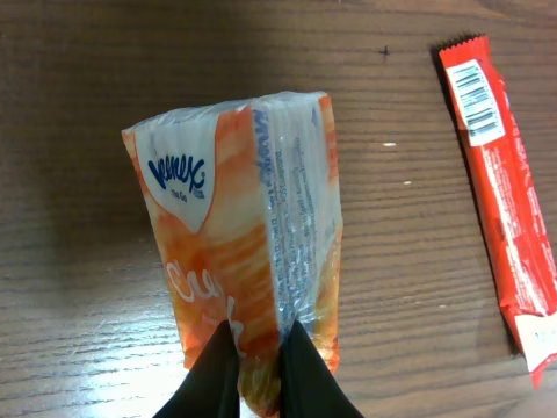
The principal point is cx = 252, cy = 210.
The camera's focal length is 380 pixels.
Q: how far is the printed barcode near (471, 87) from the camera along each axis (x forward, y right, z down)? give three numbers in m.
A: (0.146, 0.086, -0.048)
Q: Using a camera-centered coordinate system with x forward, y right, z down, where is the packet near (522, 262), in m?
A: (0.159, 0.115, 0.023)
